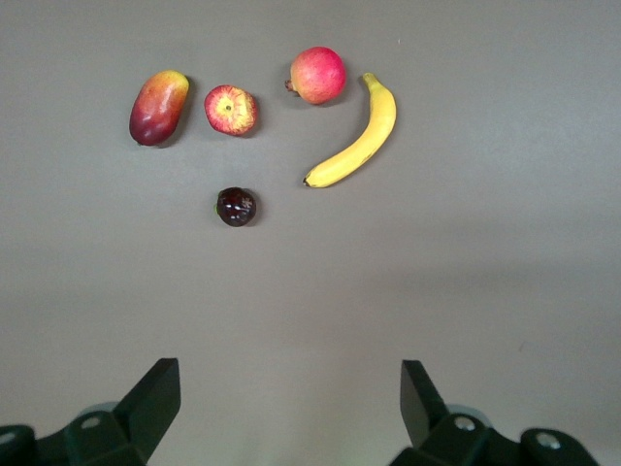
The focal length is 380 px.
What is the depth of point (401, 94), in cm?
57.6
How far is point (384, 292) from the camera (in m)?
0.620
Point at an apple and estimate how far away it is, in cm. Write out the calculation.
Location: (231, 112)
Opposite edges: (205, 101), (257, 119)
Size in pixels = √((257 − 205)² + (119 − 101)²) = 55 px
True size ≈ 7.6 cm
Depth = focal length × true size / size in pixels = 380 × 7.6 / 55 = 52.5 cm
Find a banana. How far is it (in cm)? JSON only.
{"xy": [350, 159], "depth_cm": 55.7}
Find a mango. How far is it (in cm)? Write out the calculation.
Location: (158, 106)
Opposite edges: (145, 144), (170, 70)
Size in pixels = √((170 − 145)² + (144 − 70)²) = 78 px
True size ≈ 11.6 cm
Depth = focal length × true size / size in pixels = 380 × 11.6 / 78 = 56.5 cm
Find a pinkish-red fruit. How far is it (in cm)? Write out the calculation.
Location: (317, 70)
Opposite edges: (302, 99), (333, 51)
Size in pixels = √((333 − 302)² + (99 − 51)²) = 57 px
True size ≈ 7.5 cm
Depth = focal length × true size / size in pixels = 380 × 7.5 / 57 = 50.0 cm
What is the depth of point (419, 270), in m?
0.611
